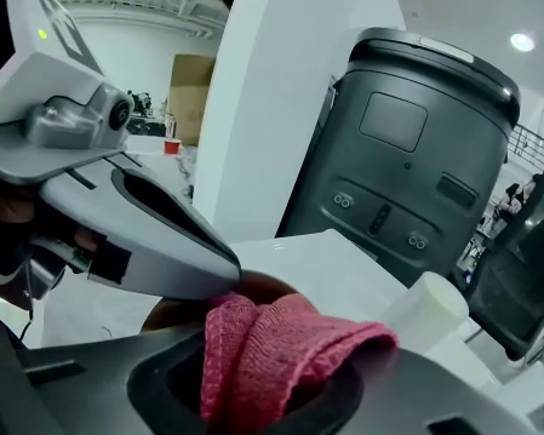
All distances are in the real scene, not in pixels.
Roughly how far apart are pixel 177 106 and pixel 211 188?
111.9cm

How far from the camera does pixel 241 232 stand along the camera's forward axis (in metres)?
0.541

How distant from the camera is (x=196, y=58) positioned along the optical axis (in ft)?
3.062

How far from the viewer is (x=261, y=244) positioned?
0.289 m

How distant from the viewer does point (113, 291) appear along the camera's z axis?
14.2cm

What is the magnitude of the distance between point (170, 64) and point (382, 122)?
308.7 centimetres

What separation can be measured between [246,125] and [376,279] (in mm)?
408

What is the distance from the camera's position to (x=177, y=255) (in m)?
0.069

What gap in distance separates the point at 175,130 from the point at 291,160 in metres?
0.549

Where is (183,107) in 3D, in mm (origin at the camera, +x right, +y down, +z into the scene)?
(-633, -825, 1141)

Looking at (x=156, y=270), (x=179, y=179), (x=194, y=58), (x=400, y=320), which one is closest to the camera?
(x=156, y=270)

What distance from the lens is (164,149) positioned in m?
0.624

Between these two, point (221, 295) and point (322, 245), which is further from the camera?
point (322, 245)

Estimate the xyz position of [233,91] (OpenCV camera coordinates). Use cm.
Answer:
(-8.0, -28.1, 35.5)

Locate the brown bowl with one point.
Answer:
[265,284]

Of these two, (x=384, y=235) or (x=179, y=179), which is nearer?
(x=384, y=235)

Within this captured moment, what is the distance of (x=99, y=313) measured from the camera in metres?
0.120

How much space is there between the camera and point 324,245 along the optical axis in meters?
0.357
